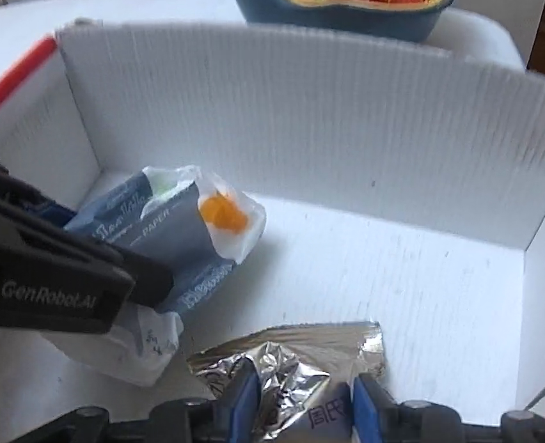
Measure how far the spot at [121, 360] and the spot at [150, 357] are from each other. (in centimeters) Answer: approximately 1.1 centimeters
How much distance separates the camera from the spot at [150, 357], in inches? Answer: approximately 6.8 inches
